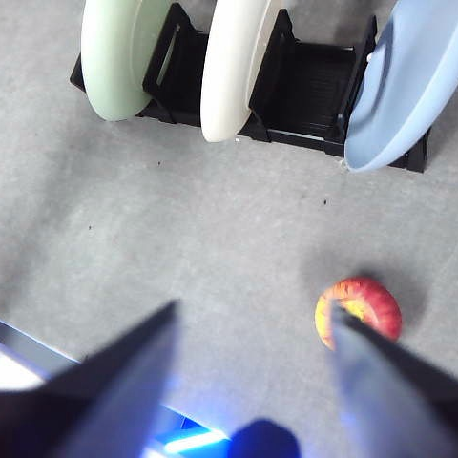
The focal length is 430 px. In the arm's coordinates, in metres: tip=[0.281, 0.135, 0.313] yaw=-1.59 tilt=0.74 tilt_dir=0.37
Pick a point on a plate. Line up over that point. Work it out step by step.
Plate: pixel (120, 29)
Going straight down, the gripper lands at: (360, 347)
Error right in the picture: about -0.183 m
Error up in the picture: about 0.280 m
Picture right, in the arm's axes = (cos(yaw), sin(yaw)) = (cos(-1.59), sin(-1.59)) = (-0.019, -1.000)
Picture up, in the arm's axes = (-sin(yaw), cos(yaw)) = (1.000, -0.019)
Move = error right * picture right + error up * picture up = -0.183 * (-0.019, -1.000) + 0.280 * (1.000, -0.019) = (0.283, 0.178) m
New position = tip + move = (0.281, 0.135) + (0.283, 0.178) = (0.564, 0.313) m
Length of the move = sqrt(0.283^2 + 0.178^2) = 0.334 m
Lined up before the move (within 0.02 m)? 0.334 >= 0.02, so no
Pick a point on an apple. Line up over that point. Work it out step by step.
Apple: pixel (362, 296)
Going straight down, the gripper lands at: (360, 347)
Error right in the picture: about 0.010 m
Error up in the picture: about 0.038 m
Picture right, in the arm's axes = (cos(yaw), sin(yaw)) = (cos(-1.59), sin(-1.59)) = (-0.019, -1.000)
Picture up, in the arm's axes = (-sin(yaw), cos(yaw)) = (1.000, -0.019)
Move = error right * picture right + error up * picture up = 0.010 * (-0.019, -1.000) + 0.038 * (1.000, -0.019) = (0.038, -0.011) m
New position = tip + move = (0.281, 0.135) + (0.038, -0.011) = (0.319, 0.124) m
Length of the move = sqrt(0.038^2 + (-0.011)^2) = 0.040 m
Lined up before the move (within 0.02 m)? 0.040 >= 0.02, so no
